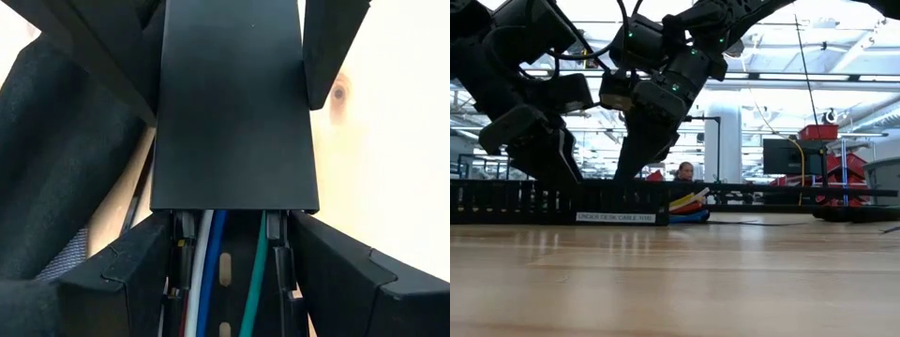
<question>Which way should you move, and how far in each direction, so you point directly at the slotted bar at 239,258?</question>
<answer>About 0.3 centimeters right and 2.0 centimeters down.</answer>
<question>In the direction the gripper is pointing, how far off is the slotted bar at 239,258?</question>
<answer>That'd be 0.8 centimeters.</answer>
